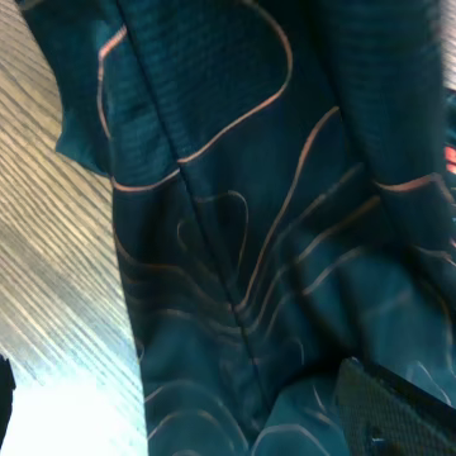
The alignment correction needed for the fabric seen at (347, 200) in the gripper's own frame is 8.3 centimeters to the right and 0.0 centimeters up.
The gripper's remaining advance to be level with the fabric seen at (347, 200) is 11.3 centimeters.
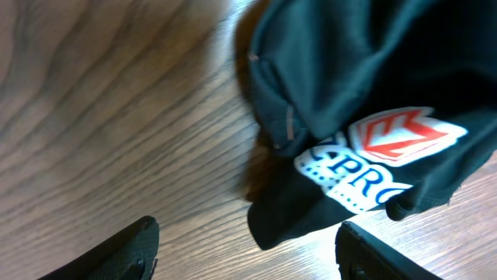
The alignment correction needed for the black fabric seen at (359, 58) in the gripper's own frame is 3.3 centimeters to the right and 6.1 centimeters up.
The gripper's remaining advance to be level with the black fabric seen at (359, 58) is 0.6 centimeters.
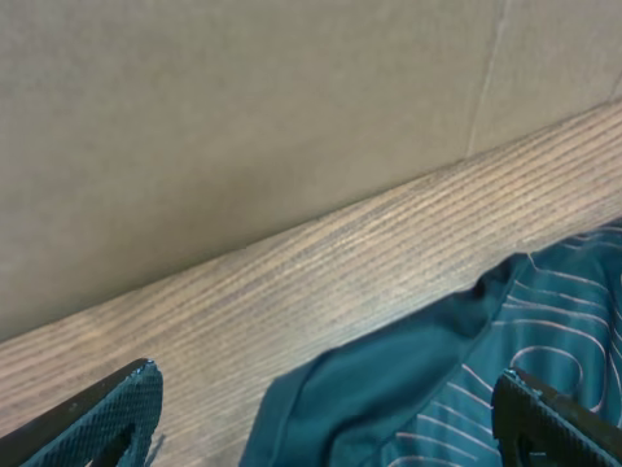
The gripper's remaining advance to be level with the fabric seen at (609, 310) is 12.3 centimeters.
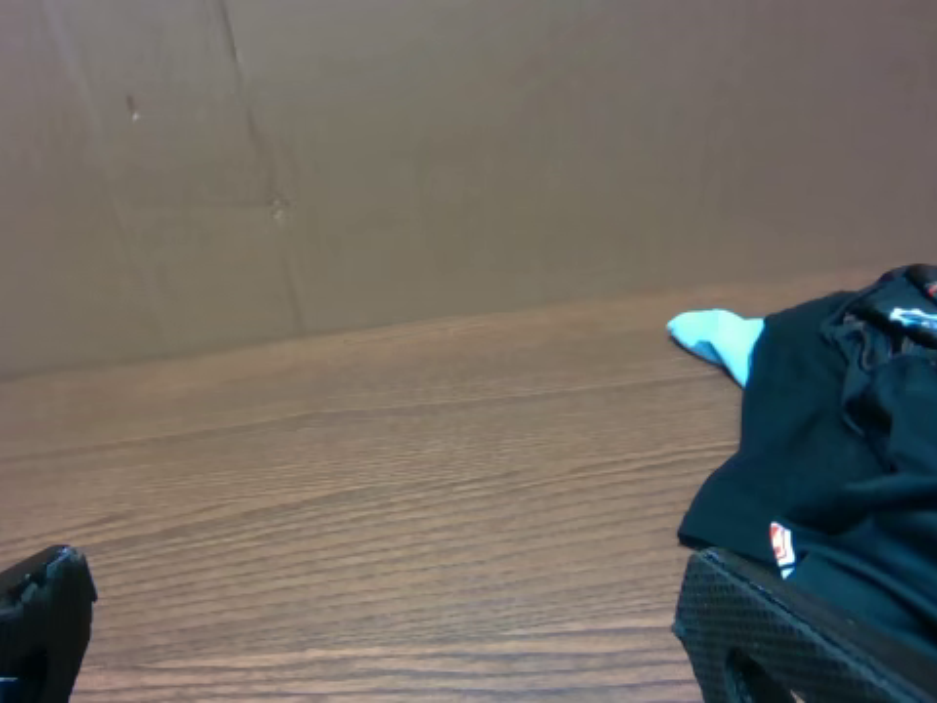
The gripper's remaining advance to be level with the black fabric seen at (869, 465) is 20.3 centimeters.
